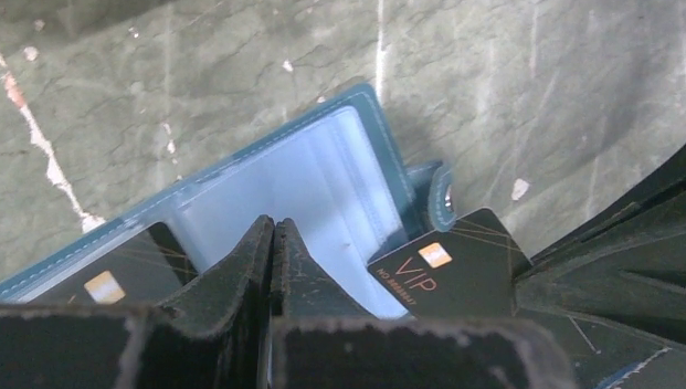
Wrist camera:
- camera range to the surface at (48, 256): 0.15 m
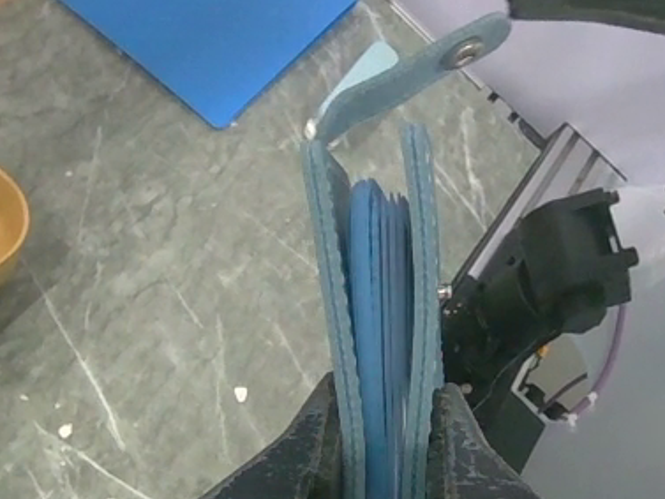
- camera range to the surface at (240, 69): 0.63 m
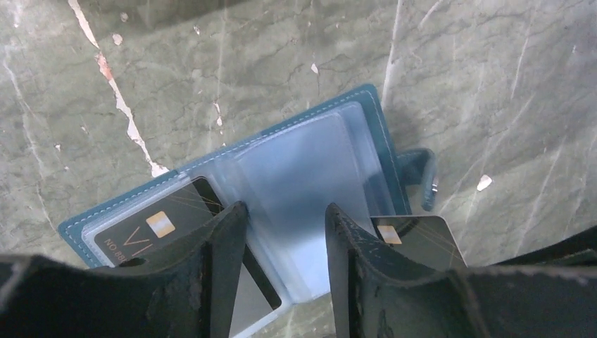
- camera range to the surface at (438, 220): 0.12 m
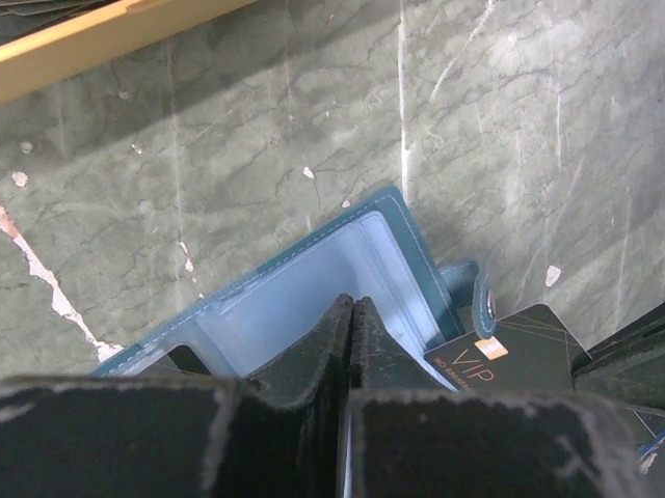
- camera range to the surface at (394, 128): 0.16 m
